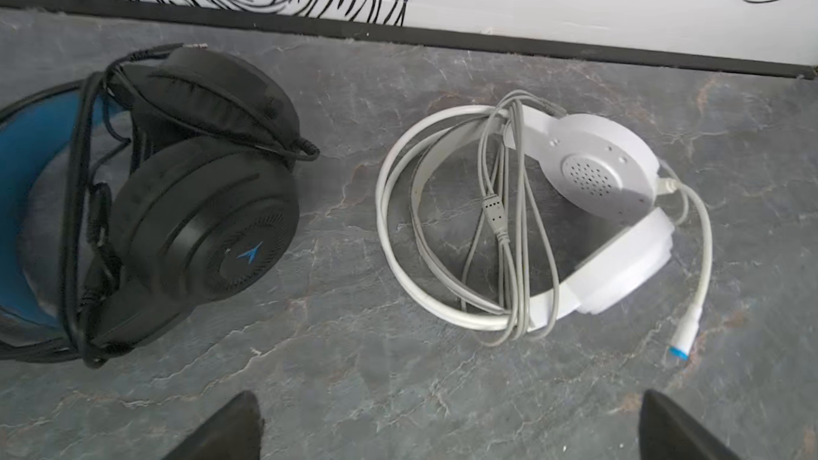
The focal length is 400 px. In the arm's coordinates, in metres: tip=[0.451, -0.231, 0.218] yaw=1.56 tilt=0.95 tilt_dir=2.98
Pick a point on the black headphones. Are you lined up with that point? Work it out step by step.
Black headphones: at (194, 230)
Where the gripper would land if lowered vertically: (382, 402)
Offset right in the picture: about -0.110 m
Offset up in the picture: about 0.076 m
Picture right, in the arm's axes = (cos(yaw), sin(yaw)) = (cos(1.56), sin(1.56)) = (0.011, 1.000)
Picture up, in the arm's axes = (-sin(yaw), cos(yaw)) = (-1.000, 0.011)
Move = offset right * picture right + offset up * picture up = -0.110 * (0.011, 1.000) + 0.076 * (-1.000, 0.011) = (-0.077, -0.109) m
Target = tip + move = (0.451, -0.231) + (-0.077, -0.109) = (0.374, -0.340) m
Length of the move = sqrt((-0.077)^2 + (-0.109)^2) = 0.133 m
Lined up (within 0.02 m)? 0.133 >= 0.02, so no
